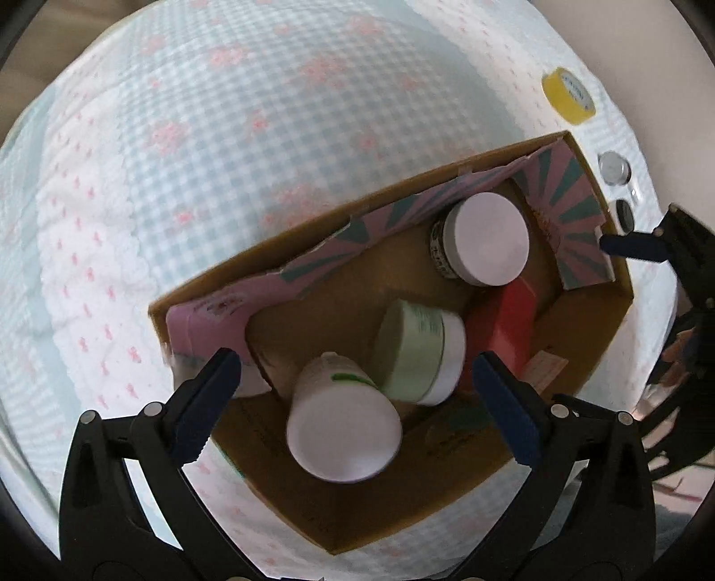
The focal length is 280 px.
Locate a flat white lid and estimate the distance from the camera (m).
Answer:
(486, 238), 0.167 m

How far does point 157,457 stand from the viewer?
42 millimetres

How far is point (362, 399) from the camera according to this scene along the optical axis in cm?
10.6

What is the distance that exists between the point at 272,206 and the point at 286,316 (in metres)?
0.077

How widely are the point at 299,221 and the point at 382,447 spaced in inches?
5.80

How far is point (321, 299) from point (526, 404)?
14.6 centimetres

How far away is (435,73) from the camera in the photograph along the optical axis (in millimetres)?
210

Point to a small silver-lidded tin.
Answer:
[615,167]

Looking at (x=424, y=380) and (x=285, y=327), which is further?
(x=285, y=327)

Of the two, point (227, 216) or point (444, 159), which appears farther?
point (444, 159)

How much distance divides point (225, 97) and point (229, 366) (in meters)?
0.218

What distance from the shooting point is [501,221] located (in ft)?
0.552

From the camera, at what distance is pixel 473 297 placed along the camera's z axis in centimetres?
20.5

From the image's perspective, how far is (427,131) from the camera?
0.666ft

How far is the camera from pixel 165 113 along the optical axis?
170mm

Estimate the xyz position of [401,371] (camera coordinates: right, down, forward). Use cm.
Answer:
(2.6, 5.6, 15.5)

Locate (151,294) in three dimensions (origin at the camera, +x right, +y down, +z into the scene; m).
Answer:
(-0.153, 0.013, 0.162)

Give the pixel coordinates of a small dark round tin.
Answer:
[624, 216]

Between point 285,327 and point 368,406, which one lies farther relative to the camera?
point 285,327

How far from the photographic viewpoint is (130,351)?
15.4 cm
